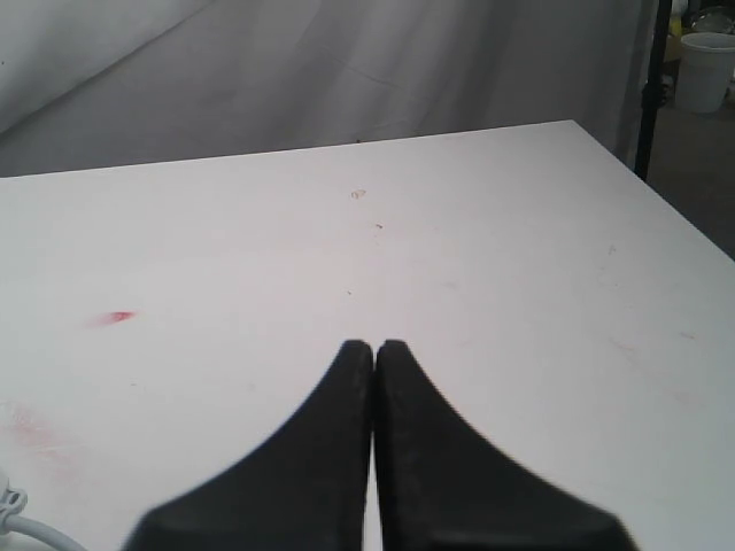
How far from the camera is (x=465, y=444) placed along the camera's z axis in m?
0.076

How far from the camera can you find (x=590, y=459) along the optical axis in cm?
30.7

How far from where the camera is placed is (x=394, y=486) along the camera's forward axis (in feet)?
0.230

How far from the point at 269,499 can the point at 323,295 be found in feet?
1.250

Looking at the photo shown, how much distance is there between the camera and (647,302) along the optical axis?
16.26 inches

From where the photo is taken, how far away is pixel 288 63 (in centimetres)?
88.9

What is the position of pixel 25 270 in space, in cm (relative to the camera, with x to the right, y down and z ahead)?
(-29.2, 1.6, 48.9)

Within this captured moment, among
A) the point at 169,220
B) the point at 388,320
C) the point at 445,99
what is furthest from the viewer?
the point at 445,99

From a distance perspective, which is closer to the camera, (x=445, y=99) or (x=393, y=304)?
(x=393, y=304)

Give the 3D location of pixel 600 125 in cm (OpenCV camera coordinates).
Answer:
(42.0, -22.8, 102.8)

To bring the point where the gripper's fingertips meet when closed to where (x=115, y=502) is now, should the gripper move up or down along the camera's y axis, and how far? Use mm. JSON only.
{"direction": "down", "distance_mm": 98}

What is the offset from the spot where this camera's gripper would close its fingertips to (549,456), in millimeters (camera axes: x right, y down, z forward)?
(98, 78, 191)

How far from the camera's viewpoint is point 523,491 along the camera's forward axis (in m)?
0.063

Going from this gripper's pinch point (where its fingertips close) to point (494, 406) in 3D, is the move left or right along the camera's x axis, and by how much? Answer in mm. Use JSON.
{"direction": "right", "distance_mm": 75}

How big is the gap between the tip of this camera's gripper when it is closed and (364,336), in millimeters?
278

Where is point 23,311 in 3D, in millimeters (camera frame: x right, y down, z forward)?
(-265, 46, 441)

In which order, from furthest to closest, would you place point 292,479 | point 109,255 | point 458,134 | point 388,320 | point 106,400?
point 458,134 → point 109,255 → point 388,320 → point 106,400 → point 292,479

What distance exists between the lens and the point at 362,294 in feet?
1.437

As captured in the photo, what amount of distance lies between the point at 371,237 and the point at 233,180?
0.642 feet

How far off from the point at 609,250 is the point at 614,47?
2.072 ft

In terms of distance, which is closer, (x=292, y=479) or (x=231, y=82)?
(x=292, y=479)

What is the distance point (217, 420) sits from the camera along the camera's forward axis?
342mm

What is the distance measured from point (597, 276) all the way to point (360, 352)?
14.90 inches

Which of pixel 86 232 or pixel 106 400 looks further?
pixel 86 232

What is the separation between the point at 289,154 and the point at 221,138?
0.317 m

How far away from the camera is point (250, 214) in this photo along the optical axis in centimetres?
55.3

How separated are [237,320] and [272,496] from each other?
0.371 metres
